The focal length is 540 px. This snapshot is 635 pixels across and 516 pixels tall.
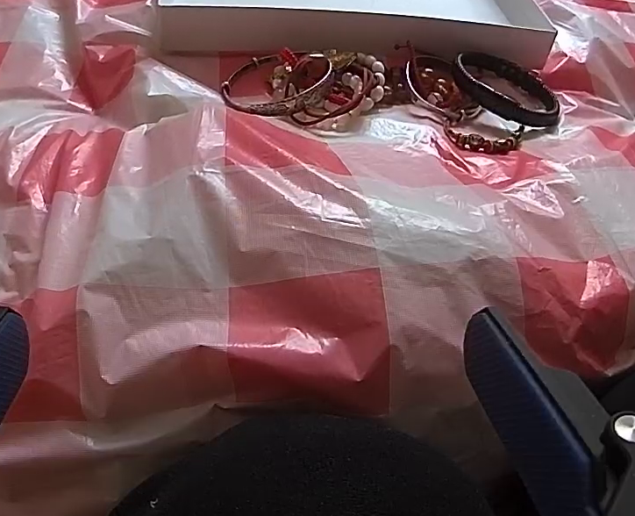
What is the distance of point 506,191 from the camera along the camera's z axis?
242mm

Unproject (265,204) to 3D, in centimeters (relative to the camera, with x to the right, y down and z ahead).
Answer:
(-2.1, -2.2, 21.6)

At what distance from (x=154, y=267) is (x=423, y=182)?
12.5 cm

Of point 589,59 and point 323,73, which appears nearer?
point 323,73

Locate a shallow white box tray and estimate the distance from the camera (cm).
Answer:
[177,11], 30.9 cm

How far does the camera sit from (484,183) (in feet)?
0.827

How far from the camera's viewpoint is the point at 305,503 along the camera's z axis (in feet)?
0.451

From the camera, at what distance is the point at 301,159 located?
0.785ft

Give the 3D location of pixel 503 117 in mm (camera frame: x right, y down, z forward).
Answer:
(118, -83, 315)

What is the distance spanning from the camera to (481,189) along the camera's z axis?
0.242m

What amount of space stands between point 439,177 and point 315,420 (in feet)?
0.446

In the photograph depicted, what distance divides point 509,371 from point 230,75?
279 mm

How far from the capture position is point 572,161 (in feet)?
0.904

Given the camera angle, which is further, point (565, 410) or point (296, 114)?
point (296, 114)

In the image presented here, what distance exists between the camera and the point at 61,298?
0.636 feet

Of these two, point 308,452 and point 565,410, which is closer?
point 565,410

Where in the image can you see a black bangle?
[506, 101]

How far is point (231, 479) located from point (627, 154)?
287 mm

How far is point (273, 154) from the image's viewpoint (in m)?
0.236
